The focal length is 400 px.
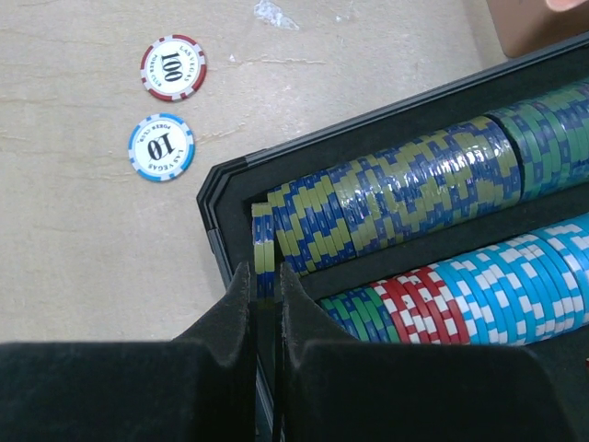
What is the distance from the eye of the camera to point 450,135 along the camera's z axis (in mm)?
159

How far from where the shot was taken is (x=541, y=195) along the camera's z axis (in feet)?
0.531

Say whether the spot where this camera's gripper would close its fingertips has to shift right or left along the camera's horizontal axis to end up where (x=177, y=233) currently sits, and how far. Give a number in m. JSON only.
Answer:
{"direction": "left", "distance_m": 0.057}

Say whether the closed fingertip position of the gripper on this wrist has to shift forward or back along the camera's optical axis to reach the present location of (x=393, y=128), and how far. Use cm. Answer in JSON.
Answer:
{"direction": "forward", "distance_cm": 2.2}

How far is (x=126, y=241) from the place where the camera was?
22.8cm

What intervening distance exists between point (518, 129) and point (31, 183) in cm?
25.9

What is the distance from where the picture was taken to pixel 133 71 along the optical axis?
236 millimetres

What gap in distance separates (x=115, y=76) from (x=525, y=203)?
0.228m

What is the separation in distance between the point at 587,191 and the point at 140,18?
0.815 feet

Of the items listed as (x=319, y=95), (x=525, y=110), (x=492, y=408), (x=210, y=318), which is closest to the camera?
(x=492, y=408)

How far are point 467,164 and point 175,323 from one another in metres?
0.169

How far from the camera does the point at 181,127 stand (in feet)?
0.748

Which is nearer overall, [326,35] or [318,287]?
[318,287]

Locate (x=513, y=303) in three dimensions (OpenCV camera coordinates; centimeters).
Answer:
(7.7, 2.9, 14.4)

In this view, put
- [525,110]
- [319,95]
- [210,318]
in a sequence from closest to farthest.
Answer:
[210,318] < [525,110] < [319,95]

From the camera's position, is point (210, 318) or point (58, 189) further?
point (58, 189)

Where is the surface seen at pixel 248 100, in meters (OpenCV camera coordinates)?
(-0.027, -0.069, 0.229)

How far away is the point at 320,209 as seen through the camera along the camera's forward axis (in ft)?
0.507

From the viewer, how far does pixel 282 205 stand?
15.7cm

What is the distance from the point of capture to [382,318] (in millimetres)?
150

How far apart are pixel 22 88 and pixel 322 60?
0.187 meters

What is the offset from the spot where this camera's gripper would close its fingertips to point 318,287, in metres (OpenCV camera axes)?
(0.021, 0.010, 0.018)

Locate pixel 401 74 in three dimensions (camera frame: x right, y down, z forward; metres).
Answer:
(0.058, -0.081, 0.224)

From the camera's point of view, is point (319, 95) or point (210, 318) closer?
point (210, 318)

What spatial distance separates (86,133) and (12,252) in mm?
87

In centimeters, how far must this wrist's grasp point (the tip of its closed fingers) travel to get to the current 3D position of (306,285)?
2.6

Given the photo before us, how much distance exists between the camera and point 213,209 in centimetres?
17.3
